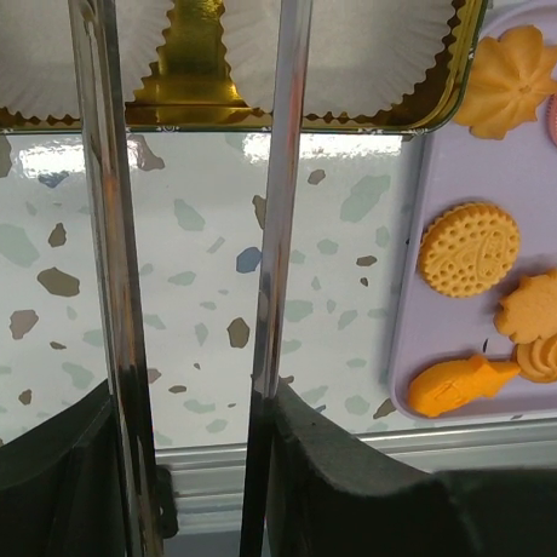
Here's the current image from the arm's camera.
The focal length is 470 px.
- Should I advise someone starting from the round orange cookie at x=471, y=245 to search to the left in the image for the white paper cup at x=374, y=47?
- Yes
- Which side should I shove the round orange cookie from, right or left, so it slides out of the frame across the more distant side edge?
- Right
- Which is safer from a crop that removes the bottom part of the photo, the white paper cup or the round orange cookie?
- The white paper cup
- A scanner reads this picture one horizontal line at a time, beginning with the bottom line. Which of the white paper cup or the round orange cookie does it reach first?
- The round orange cookie
